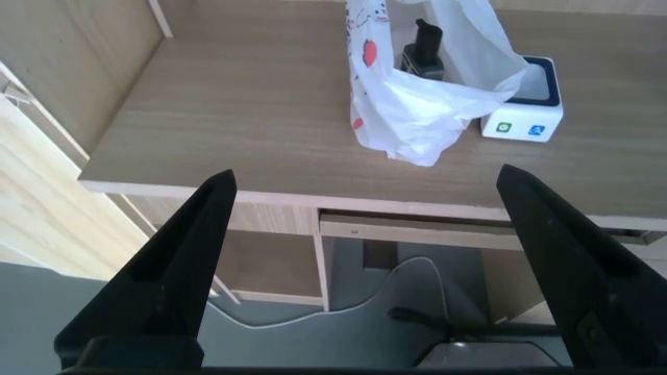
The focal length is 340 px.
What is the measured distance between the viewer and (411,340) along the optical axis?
976 mm

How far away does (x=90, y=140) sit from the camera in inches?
19.88

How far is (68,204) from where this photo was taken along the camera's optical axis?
61.7 centimetres

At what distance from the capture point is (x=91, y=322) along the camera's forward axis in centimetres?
7.1

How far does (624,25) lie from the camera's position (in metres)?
0.657

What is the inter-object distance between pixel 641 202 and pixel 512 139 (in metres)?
0.173

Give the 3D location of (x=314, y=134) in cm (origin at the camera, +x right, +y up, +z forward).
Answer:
(-2.0, 8.2, 49.6)

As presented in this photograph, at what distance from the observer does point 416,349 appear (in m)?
0.963

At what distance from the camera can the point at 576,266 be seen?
8.7 cm

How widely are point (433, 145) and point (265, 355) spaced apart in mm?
822

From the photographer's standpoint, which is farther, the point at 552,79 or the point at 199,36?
the point at 199,36

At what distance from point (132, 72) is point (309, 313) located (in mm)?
765

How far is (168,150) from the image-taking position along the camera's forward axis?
479 millimetres

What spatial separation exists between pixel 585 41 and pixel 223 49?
66.3cm

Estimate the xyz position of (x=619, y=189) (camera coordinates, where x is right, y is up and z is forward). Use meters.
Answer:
(0.383, 0.004, 0.445)

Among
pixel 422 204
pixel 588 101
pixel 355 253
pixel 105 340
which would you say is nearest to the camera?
pixel 105 340

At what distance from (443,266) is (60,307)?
3.949 ft

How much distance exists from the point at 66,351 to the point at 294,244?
0.976 meters

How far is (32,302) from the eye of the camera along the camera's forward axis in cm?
108.4

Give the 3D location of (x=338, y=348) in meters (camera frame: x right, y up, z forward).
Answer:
(0.030, -0.438, 0.966)

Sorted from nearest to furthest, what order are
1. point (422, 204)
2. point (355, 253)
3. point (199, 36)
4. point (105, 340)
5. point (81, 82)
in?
point (105, 340) → point (422, 204) → point (81, 82) → point (199, 36) → point (355, 253)

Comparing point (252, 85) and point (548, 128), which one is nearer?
point (548, 128)
